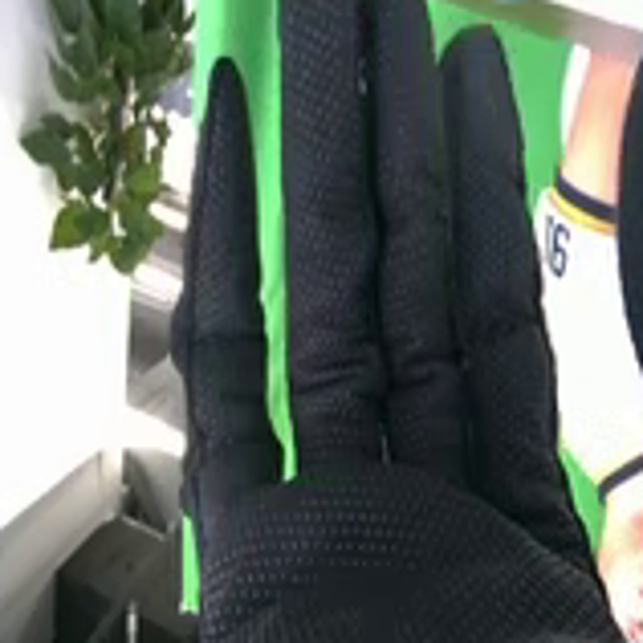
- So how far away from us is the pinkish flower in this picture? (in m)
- I don't see the pinkish flower anywhere in the frame.
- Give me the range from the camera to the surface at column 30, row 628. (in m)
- Estimated at 3.25 meters.
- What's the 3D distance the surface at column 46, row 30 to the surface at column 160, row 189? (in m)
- Approximately 0.70 meters.
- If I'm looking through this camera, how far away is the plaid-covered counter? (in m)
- No plaid-covered counter in view, so I can't say.
